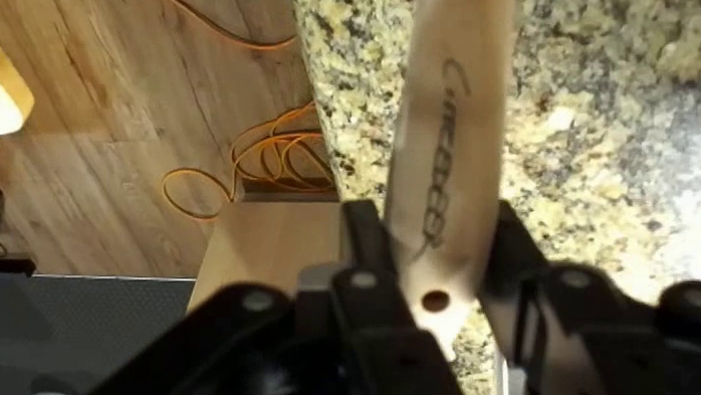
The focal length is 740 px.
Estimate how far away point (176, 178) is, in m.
1.91
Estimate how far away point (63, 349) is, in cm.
277.1
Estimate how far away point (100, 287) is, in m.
2.38
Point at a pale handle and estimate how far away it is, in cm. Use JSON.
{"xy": [460, 60], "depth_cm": 14.1}
